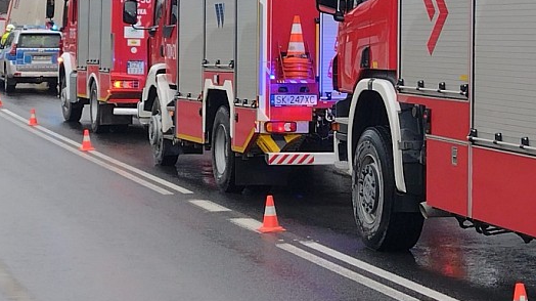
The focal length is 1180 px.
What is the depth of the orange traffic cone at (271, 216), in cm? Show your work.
Opposite edges: (266, 195), (279, 232)
Actual span ≈ 38.8 cm
Span in pixels = √((279 − 266)² + (232 − 195)²) = 39 px
Depth = focal length × actual span ÷ span in pixels = 1180 × 38.8 ÷ 39 = 1173.9 cm
